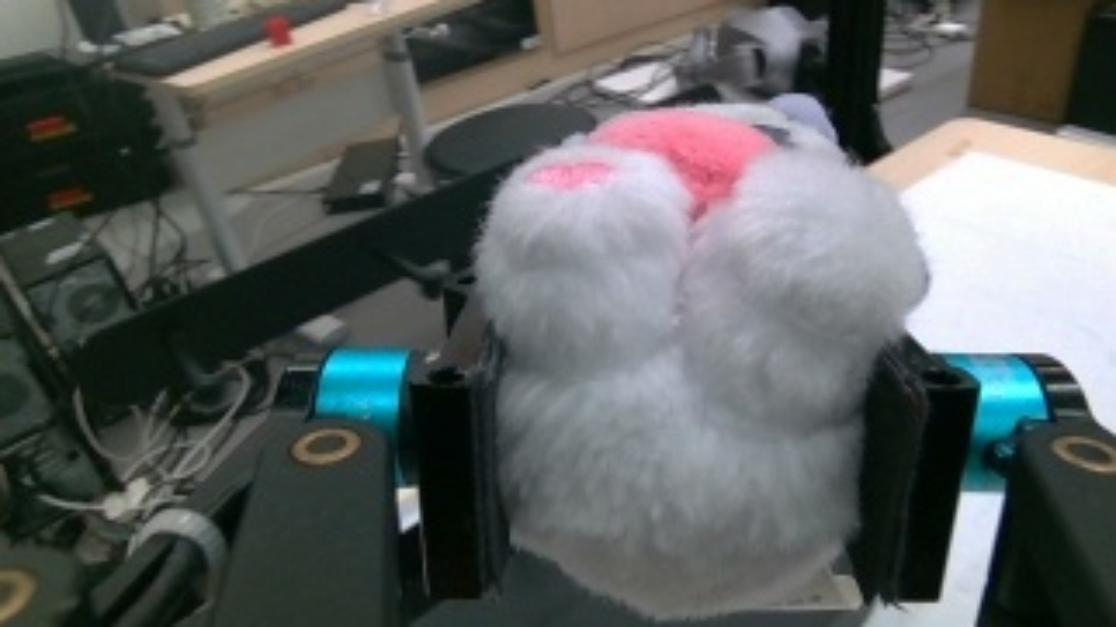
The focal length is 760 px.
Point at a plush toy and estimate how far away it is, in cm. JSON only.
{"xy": [701, 268], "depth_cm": 7.6}
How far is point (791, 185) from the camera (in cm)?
7.9
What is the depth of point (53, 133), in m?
2.208
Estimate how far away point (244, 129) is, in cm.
164.9
